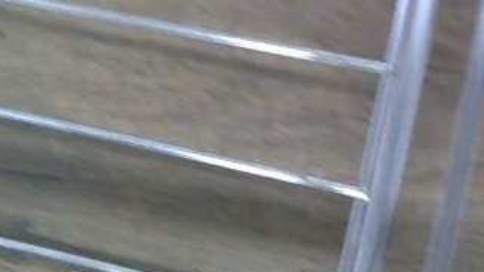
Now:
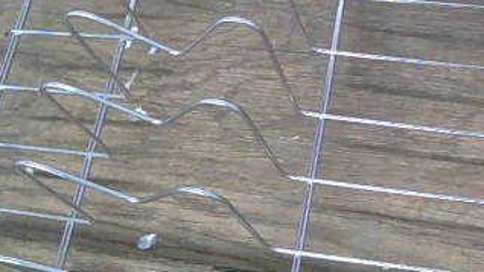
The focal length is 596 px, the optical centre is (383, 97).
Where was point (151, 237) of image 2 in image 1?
out of view
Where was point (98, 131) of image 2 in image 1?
out of view
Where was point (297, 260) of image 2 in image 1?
out of view
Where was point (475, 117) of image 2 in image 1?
out of view
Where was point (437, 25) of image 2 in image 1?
out of view
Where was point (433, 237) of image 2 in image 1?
out of view
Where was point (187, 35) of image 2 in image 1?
out of view
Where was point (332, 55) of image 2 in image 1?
out of view
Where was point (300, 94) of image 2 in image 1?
out of view
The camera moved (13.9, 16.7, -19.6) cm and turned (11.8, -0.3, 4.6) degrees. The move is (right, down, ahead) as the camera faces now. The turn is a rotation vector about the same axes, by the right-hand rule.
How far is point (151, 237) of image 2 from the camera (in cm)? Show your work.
In image 1: out of view, so can't triangulate
Depth ≈ 28.8 cm
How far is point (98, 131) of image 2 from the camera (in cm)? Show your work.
In image 1: out of view, so can't triangulate
Depth ≈ 30.5 cm
